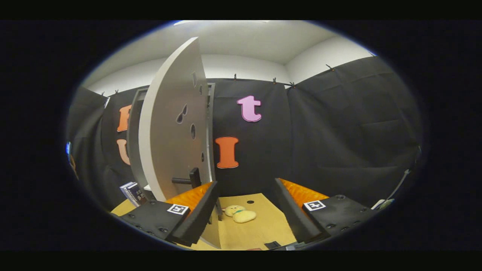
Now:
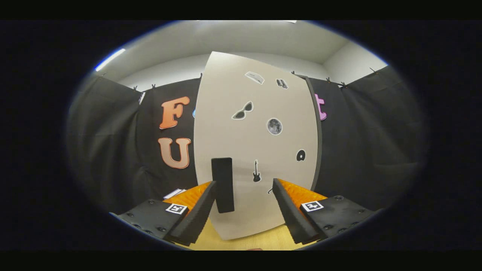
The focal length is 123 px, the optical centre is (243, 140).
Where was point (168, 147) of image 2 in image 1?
[124, 147]
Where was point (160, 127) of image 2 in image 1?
[118, 130]
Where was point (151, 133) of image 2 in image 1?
[112, 135]
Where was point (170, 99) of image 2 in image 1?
[126, 105]
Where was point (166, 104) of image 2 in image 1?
[123, 109]
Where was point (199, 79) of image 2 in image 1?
[150, 85]
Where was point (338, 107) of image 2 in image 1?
[277, 107]
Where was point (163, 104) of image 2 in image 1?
[121, 110]
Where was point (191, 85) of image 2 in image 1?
[144, 90]
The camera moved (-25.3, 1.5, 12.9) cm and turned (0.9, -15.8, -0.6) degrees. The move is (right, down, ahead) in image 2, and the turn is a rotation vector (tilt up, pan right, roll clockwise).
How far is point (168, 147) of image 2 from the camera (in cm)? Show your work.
Same point in image 1: (124, 147)
Lens distortion: too large to triangulate
Depth ~ 83.5 cm
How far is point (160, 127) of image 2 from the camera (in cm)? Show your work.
Same point in image 1: (118, 130)
Lens distortion: too large to triangulate
Depth ~ 85.4 cm
